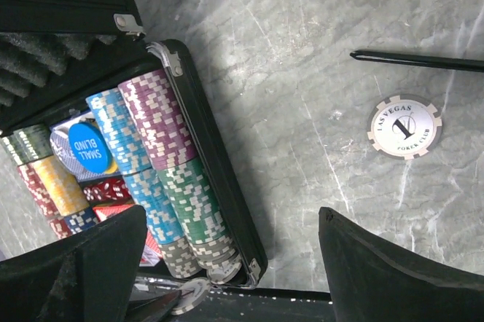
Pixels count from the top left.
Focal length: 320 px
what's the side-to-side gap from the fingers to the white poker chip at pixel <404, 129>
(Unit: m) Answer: 0.100 m right.
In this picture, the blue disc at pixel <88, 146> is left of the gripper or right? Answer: Left.
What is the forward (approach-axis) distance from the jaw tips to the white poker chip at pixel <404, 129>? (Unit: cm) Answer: 5.7 cm.
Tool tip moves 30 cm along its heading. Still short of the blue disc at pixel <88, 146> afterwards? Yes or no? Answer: No.
